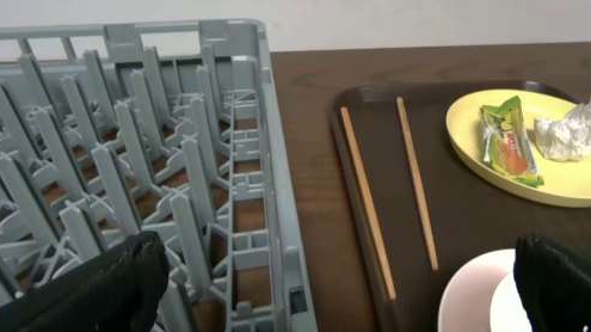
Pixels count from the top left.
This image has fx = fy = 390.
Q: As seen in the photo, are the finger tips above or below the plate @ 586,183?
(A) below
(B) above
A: A
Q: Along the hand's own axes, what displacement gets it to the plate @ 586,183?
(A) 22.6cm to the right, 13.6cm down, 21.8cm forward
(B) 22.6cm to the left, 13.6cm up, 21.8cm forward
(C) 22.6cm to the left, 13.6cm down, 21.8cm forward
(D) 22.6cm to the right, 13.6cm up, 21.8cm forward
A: A
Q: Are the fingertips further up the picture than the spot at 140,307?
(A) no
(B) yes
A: B
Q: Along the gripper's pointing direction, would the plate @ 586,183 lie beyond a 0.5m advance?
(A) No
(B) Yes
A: A
